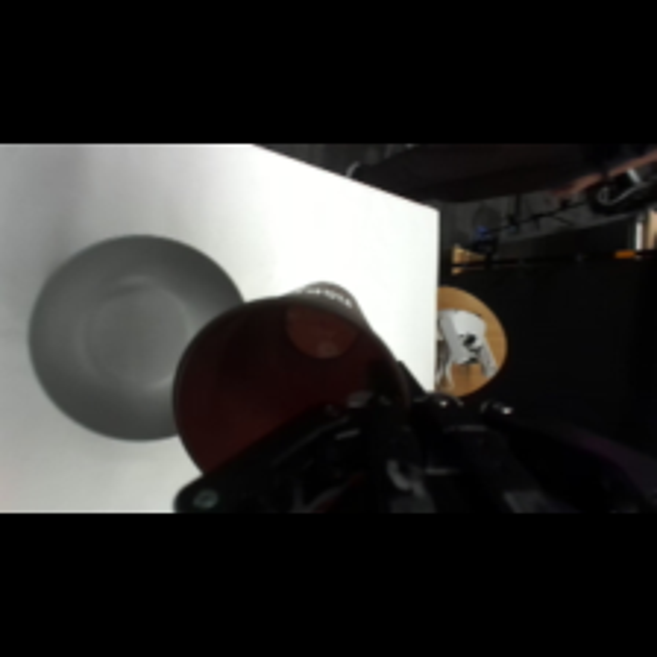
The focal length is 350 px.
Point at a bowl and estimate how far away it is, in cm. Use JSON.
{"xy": [109, 329], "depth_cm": 32.3}
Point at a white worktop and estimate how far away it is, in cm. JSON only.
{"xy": [338, 236], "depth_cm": 48.7}
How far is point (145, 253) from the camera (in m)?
0.31
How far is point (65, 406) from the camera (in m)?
0.27
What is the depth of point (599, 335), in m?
0.97
